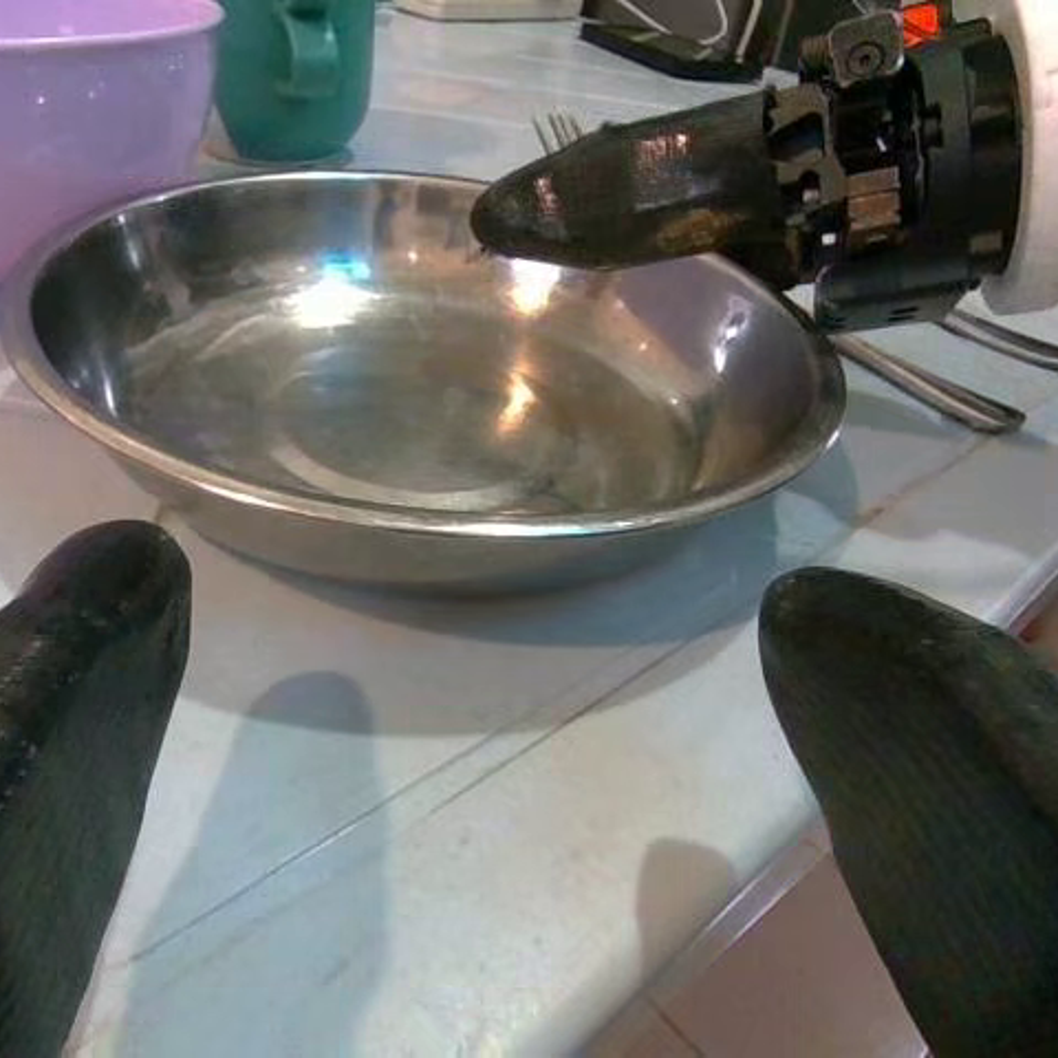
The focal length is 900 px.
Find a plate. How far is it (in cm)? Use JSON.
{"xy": [433, 375], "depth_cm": 21.6}
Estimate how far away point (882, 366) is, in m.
0.25
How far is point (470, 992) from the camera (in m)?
0.10
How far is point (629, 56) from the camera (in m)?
0.67
